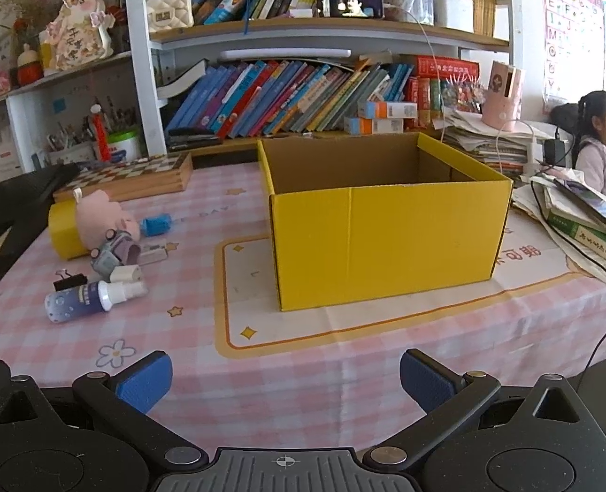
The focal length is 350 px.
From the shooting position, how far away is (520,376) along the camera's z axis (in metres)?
0.34

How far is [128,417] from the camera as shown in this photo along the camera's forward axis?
6.3 cm

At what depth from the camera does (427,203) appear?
0.29 meters

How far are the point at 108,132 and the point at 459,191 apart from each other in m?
0.89

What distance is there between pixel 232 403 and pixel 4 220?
0.68 metres

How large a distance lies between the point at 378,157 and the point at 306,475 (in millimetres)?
471

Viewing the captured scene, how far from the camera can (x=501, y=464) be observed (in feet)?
0.15

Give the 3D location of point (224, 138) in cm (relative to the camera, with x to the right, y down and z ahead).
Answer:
(-19.1, -26.8, 82.3)

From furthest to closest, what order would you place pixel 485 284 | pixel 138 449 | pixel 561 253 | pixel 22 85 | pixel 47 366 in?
pixel 22 85 > pixel 561 253 > pixel 485 284 > pixel 47 366 > pixel 138 449

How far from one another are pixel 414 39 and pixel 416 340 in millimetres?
774

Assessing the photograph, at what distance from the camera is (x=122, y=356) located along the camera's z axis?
0.29m

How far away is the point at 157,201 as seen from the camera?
2.000 feet

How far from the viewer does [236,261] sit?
16.81 inches

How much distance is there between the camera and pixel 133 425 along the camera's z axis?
2.36 inches

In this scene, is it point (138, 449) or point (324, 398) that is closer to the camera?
point (138, 449)

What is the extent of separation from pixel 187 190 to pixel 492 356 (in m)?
0.58

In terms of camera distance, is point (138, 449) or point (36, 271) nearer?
point (138, 449)

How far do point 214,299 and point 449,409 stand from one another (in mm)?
323

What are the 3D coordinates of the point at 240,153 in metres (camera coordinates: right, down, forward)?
(-0.147, -0.222, 0.808)

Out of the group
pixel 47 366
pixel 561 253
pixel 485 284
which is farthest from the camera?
pixel 561 253

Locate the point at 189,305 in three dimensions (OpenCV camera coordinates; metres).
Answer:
(-0.120, 0.062, 0.357)

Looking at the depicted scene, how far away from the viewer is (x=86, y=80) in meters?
0.82

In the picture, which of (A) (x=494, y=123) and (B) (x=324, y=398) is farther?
(A) (x=494, y=123)
